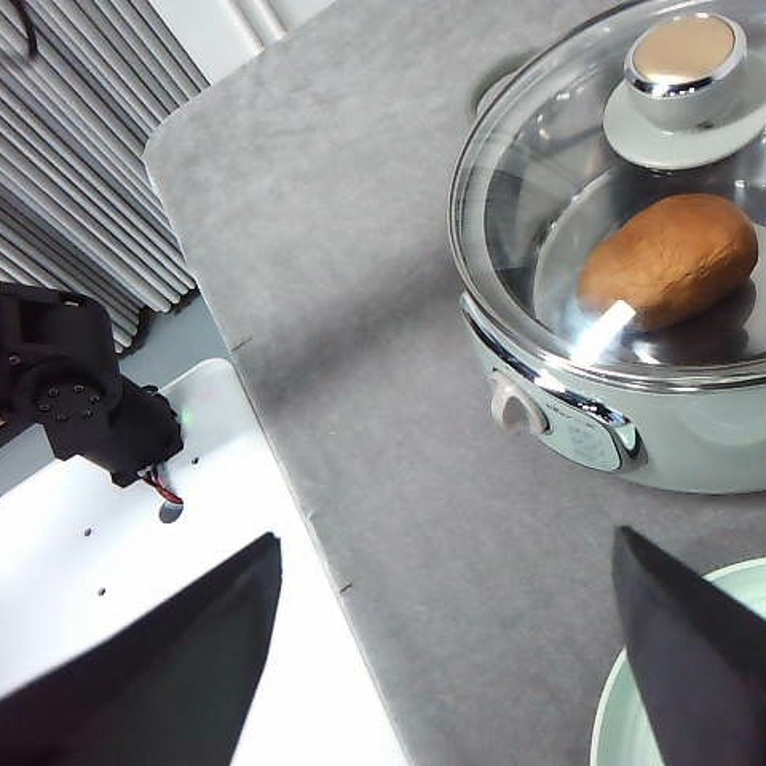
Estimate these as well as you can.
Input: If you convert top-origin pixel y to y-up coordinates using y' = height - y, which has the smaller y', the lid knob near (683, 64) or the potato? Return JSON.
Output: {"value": "the potato"}
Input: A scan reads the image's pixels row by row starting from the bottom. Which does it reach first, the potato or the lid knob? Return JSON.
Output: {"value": "the potato"}
